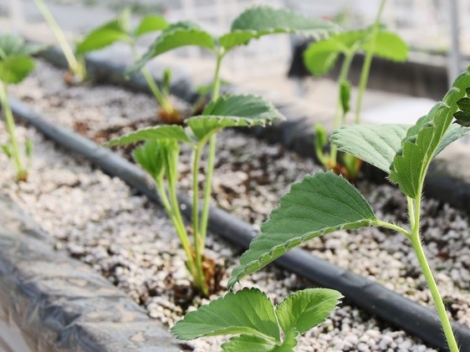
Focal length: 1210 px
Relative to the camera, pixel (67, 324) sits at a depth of 59.2 centimetres.
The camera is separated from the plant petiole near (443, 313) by 48.2 centimetres.
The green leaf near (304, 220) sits 46.4 centimetres from the camera.
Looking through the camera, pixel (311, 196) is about 47.1 centimetres away.
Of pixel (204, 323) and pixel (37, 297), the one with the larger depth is pixel (37, 297).
